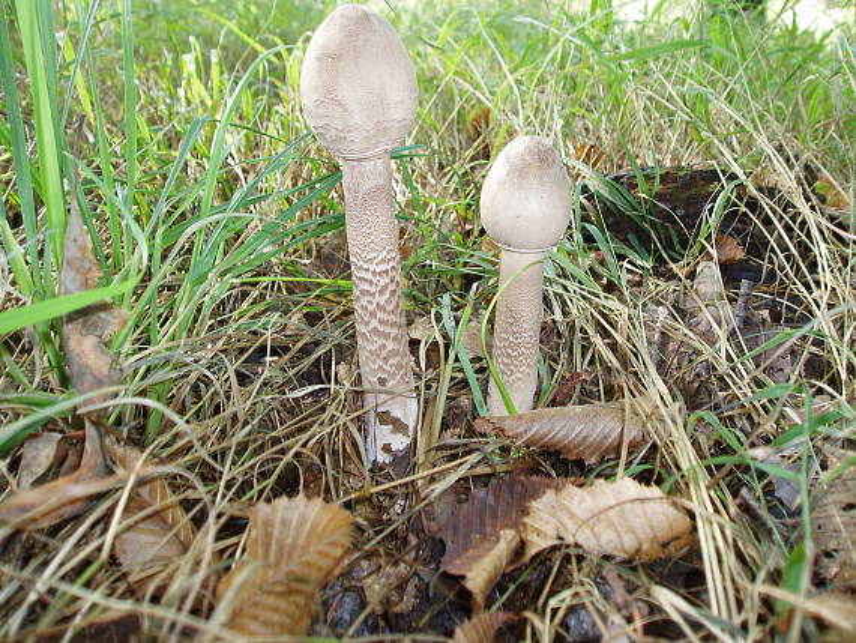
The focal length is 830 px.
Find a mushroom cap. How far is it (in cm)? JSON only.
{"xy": [358, 83], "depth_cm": 30.6}
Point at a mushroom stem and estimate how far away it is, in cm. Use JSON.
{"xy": [379, 307], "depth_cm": 36.0}
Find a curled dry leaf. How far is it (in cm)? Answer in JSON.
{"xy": [90, 317], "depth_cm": 32.5}
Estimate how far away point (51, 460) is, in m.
0.31
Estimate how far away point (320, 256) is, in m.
0.49
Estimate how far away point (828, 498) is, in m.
0.33
